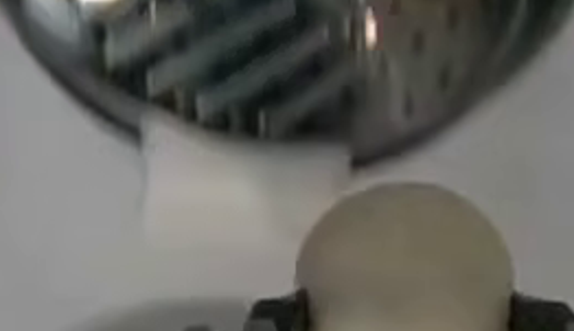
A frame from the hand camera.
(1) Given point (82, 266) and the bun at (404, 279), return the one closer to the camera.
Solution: The bun at (404, 279)
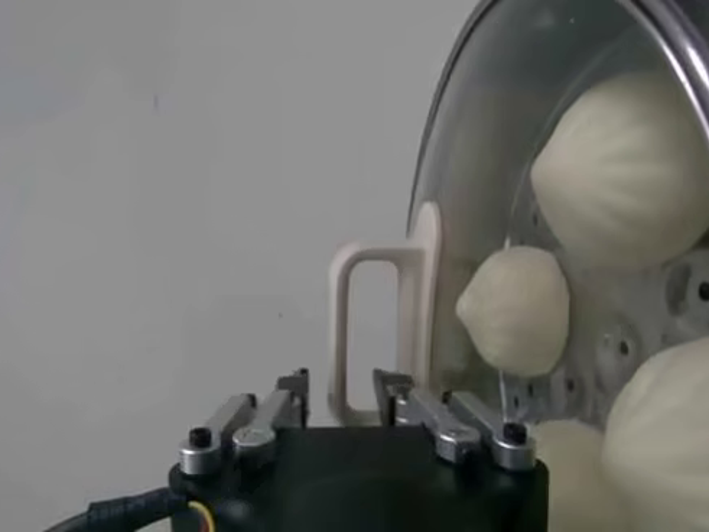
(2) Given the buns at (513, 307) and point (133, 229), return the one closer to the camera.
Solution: The buns at (513, 307)
